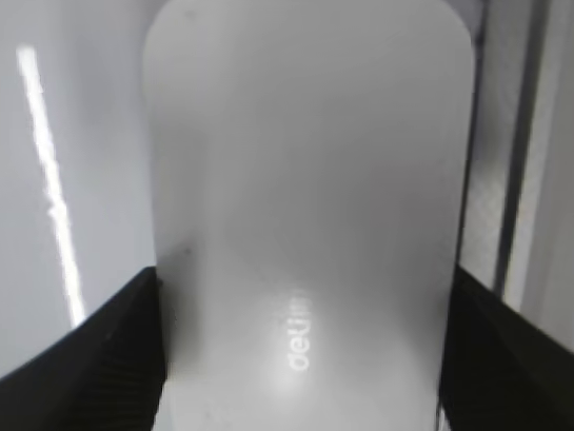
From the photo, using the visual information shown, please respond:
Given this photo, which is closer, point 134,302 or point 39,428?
point 39,428

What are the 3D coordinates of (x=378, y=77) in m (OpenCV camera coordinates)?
(0.017, -0.026, 0.097)

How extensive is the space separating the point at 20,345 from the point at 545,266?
17.4 cm

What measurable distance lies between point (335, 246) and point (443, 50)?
44 millimetres

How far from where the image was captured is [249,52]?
0.320ft

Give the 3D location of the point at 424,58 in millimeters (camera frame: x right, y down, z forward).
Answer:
(26, -29, 95)

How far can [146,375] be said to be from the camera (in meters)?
0.10

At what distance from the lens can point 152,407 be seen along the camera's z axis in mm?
106

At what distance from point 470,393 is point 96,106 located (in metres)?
0.12

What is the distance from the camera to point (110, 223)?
160 millimetres

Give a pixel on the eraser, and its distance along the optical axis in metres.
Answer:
(302, 148), 0.102 metres

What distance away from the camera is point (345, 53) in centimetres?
9.6

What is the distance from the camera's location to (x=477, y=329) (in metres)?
0.09

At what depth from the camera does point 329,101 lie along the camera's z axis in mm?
99

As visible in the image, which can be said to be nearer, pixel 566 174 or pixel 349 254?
pixel 349 254

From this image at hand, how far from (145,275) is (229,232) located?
0.067ft

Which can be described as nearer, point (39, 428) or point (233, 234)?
point (39, 428)

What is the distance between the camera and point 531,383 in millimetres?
73
